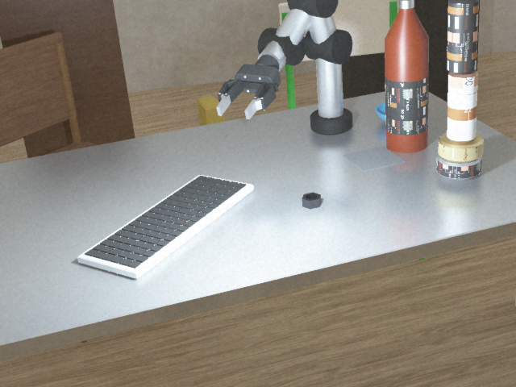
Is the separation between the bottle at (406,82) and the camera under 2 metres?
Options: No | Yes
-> Yes
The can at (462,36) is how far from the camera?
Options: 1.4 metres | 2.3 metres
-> 1.4 metres
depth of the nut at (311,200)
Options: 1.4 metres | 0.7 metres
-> 1.4 metres
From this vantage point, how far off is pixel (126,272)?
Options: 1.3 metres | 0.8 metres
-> 1.3 metres
